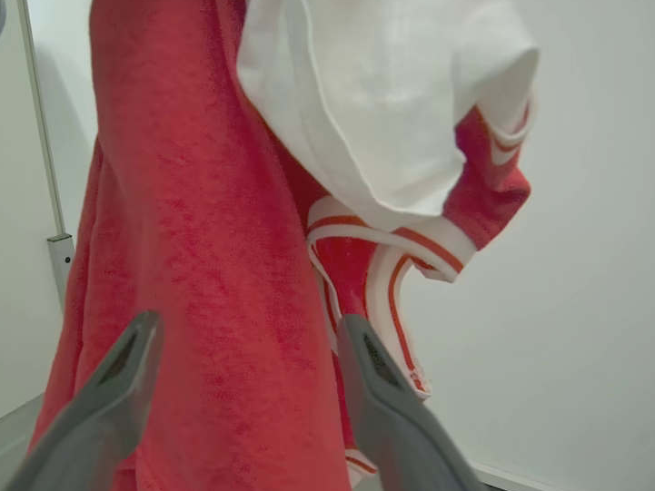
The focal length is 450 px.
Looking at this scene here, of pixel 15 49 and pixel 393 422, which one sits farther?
pixel 15 49

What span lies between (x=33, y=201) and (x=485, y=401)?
82.3 cm

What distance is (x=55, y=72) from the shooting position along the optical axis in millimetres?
785

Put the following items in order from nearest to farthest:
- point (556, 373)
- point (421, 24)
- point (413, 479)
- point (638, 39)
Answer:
1. point (413, 479)
2. point (421, 24)
3. point (638, 39)
4. point (556, 373)

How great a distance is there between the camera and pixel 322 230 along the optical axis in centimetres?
15.8

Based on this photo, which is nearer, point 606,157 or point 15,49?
point 606,157

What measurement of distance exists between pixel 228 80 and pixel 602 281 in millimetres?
590

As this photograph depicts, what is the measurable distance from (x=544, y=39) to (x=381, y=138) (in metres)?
0.524

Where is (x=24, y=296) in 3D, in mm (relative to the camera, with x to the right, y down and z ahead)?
(-542, 86, 718)

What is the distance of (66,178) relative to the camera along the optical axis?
2.612 ft

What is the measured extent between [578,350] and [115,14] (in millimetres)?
663

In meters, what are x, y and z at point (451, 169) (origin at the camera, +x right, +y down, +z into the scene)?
(0.032, -0.020, 0.132)

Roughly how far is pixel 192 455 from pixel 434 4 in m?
0.145

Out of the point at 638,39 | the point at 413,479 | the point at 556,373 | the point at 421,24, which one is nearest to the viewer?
the point at 413,479

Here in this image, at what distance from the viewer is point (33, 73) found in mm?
725

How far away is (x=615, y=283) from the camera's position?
1.946 ft

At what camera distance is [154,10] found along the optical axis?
140 millimetres

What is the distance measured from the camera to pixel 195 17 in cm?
14.3

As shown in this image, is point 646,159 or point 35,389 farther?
point 35,389

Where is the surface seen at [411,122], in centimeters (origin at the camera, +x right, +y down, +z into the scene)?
(2.1, -3.2, 12.8)

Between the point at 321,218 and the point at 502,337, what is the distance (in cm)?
58.0

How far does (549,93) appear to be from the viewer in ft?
1.863

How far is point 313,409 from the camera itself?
138 millimetres
